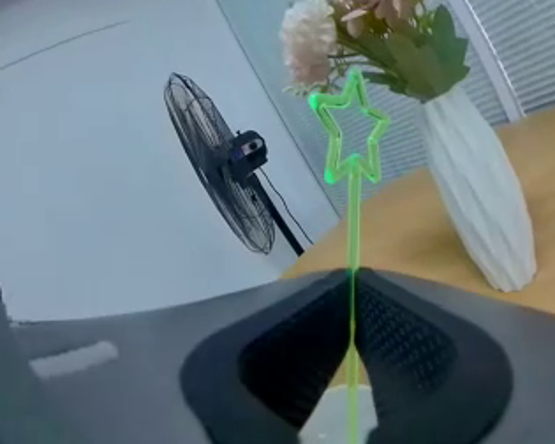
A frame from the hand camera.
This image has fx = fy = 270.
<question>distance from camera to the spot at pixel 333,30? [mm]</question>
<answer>135 mm</answer>
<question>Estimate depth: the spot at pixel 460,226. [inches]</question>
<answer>8.2 in</answer>
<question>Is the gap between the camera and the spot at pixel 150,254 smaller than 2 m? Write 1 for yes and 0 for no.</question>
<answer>1</answer>
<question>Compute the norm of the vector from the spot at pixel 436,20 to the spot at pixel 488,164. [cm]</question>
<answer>12.1 cm</answer>
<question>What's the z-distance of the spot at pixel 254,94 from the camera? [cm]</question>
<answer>144.6 cm</answer>
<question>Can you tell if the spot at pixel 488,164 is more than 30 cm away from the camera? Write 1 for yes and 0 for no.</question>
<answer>0</answer>
